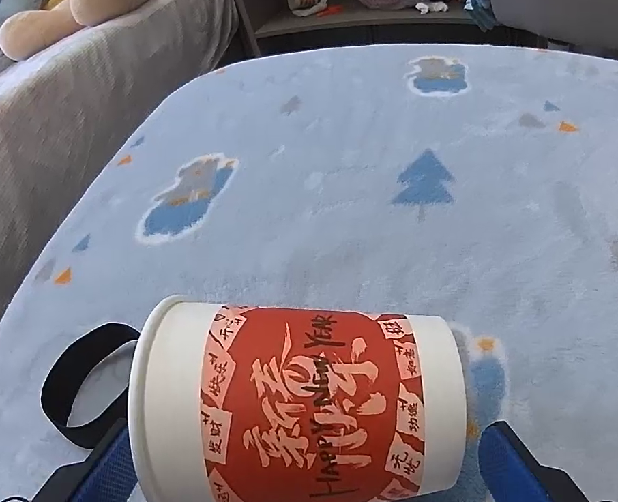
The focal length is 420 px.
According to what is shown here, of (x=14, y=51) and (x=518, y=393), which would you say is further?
(x=14, y=51)

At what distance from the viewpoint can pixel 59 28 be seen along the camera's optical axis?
993 mm

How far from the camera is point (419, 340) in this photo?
102mm

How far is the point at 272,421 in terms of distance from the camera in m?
0.089

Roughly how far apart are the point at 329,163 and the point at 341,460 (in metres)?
0.198

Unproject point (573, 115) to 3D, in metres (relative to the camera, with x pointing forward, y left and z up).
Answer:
(0.258, -0.195, 0.108)

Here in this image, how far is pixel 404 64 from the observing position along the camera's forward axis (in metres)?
0.354

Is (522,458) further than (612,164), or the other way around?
(612,164)

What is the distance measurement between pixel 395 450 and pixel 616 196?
206 millimetres

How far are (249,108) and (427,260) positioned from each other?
227 mm

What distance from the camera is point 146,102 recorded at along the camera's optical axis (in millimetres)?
934

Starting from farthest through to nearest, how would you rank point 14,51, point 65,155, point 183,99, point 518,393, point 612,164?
point 14,51 → point 65,155 → point 183,99 → point 612,164 → point 518,393

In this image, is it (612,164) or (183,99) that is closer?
(612,164)

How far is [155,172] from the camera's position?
301 millimetres

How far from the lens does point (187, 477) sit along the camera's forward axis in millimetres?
86

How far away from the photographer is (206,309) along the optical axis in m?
0.113

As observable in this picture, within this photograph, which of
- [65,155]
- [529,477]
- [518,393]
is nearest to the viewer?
[529,477]

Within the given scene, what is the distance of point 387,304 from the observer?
0.175 metres

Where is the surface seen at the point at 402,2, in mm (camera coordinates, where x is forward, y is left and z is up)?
(970, -246, 680)

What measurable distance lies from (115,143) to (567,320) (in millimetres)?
919

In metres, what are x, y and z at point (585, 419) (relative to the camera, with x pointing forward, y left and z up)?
(0.120, -0.102, -0.058)

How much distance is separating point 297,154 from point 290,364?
0.199m
